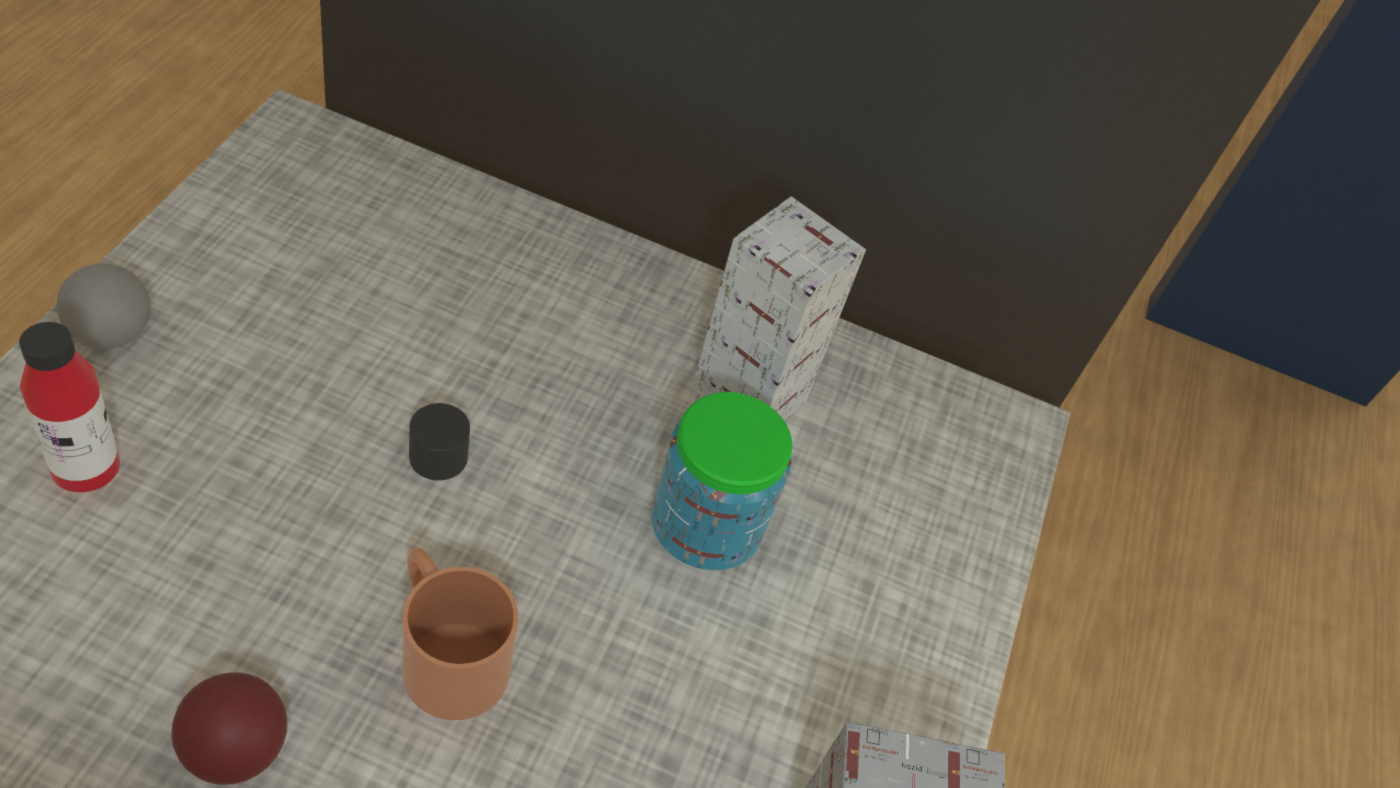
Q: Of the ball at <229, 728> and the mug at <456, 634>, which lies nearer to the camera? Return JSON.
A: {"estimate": "ball"}
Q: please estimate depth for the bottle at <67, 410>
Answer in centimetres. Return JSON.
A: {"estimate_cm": 84.9}
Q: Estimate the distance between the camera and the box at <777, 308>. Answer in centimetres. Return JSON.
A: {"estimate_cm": 94.3}
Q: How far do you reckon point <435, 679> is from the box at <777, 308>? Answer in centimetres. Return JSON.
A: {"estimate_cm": 34.9}
